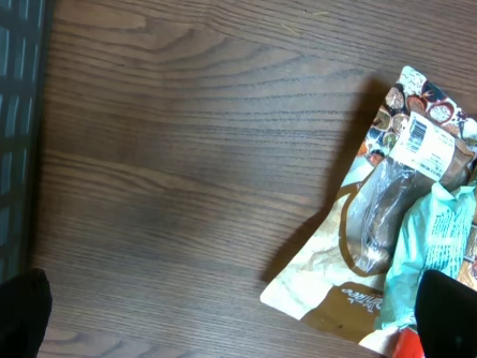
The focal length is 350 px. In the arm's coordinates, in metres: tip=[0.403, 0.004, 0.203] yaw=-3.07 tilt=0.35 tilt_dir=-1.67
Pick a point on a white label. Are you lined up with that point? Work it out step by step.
White label: pixel (423, 148)
Spot straight below the gripper: (213, 178)
Gap right in the image ~ 0.162 m
Gap up in the image ~ 0.030 m
Image right, in the arm's axes = (cos(yaw), sin(yaw)) = (cos(-3.07), sin(-3.07)) = (-0.997, -0.072)
Image up, in the arm's axes = (-sin(yaw), cos(yaw)) = (0.072, -0.997)
Move = gap right * image right + gap up * image up = 0.162 * (-0.997, -0.072) + 0.030 * (0.072, -0.997) = (-0.159, -0.042) m
Target = tip + move = (0.403, 0.004) + (-0.159, -0.042) = (0.244, -0.038) m
Length of the move = sqrt((-0.159)**2 + (-0.042)**2) = 0.164 m
Lined up (within 0.02 m)? 0.164 >= 0.02, so no
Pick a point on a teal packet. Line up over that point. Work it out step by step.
Teal packet: pixel (437, 219)
Spot straight below the gripper: (213, 178)
Gap right in the image ~ 0.169 m
Gap up in the image ~ -0.023 m
Image right, in the arm's axes = (cos(yaw), sin(yaw)) = (cos(-3.07), sin(-3.07)) = (-0.997, -0.072)
Image up, in the arm's axes = (-sin(yaw), cos(yaw)) = (0.072, -0.997)
Move = gap right * image right + gap up * image up = 0.169 * (-0.997, -0.072) + (-0.023) * (0.072, -0.997) = (-0.170, 0.011) m
Target = tip + move = (0.403, 0.004) + (-0.170, 0.011) = (0.233, 0.015) m
Length of the move = sqrt((-0.170)**2 + 0.011**2) = 0.170 m
Lined up already (within 0.02 m)? 0.170 >= 0.02, so no
